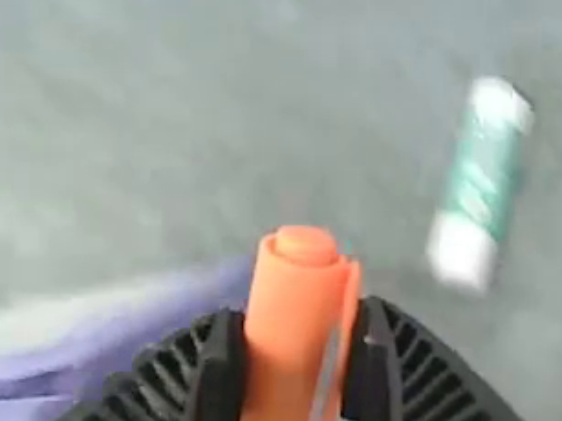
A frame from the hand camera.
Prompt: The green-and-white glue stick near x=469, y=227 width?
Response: 2.9 centimetres

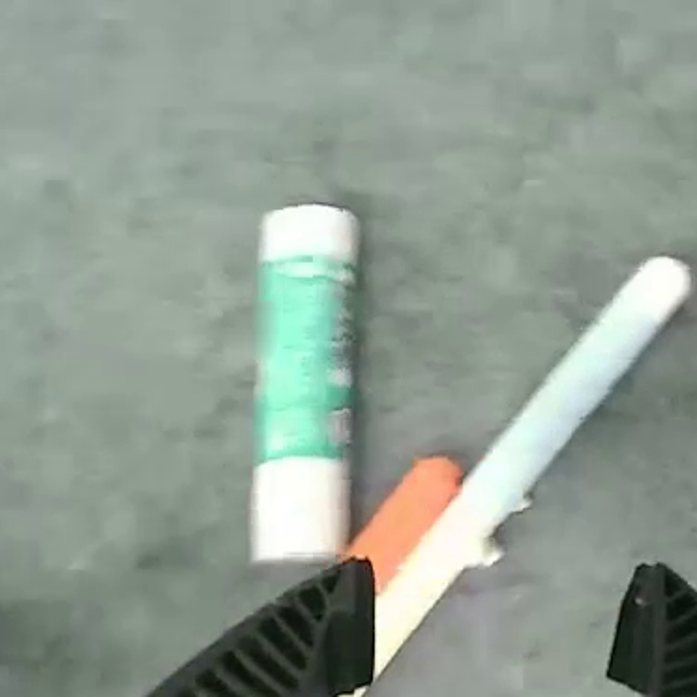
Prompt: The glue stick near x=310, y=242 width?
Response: 2.3 centimetres

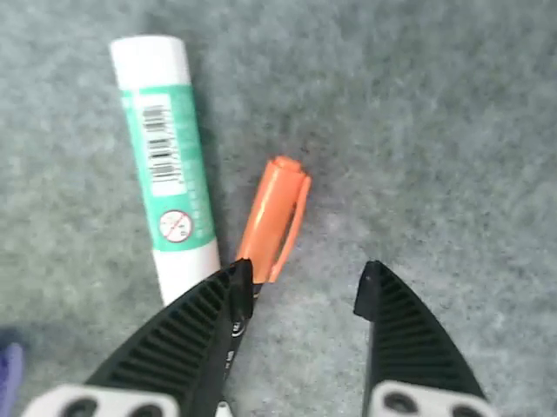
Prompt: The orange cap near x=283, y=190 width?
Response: 1.7 centimetres

